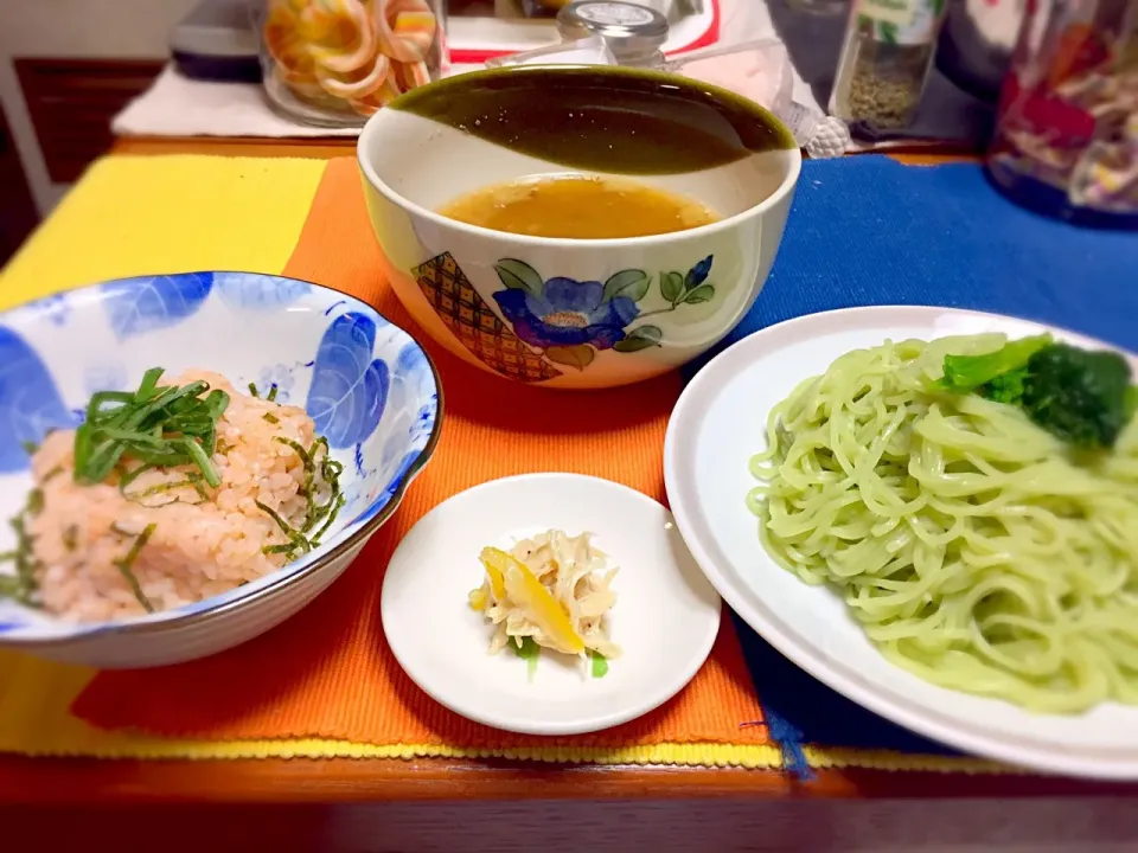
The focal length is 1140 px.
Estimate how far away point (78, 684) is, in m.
0.33
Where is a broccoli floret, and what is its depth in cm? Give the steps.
Location: (990, 364)
Opposite edges: (939, 383), (1050, 340)
Size in pixels = √((1050 - 939)² + (383 - 340)²) = 119 px
Real size ≈ 3.8 cm
Depth = focal length × real size / size in pixels = 1140 × 3.8 / 119 = 36.4 cm
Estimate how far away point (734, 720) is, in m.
0.33
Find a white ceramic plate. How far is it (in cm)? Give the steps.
Location: (558, 682)
Opposite edges: (381, 600), (717, 611)
Size in pixels = √((717 - 381)² + (611 - 600)²) = 336 px
Real size ≈ 10.3 cm
Depth = focal length × real size / size in pixels = 1140 × 10.3 / 336 = 34.9 cm
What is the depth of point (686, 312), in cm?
39.3
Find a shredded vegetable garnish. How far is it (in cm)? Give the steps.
Location: (149, 429)
Opposite edges: (75, 444), (228, 405)
Size in pixels = √((228 - 75)² + (444 - 405)²) = 158 px
Real size ≈ 4.9 cm
Depth = focal length × real size / size in pixels = 1140 × 4.9 / 158 = 35.4 cm
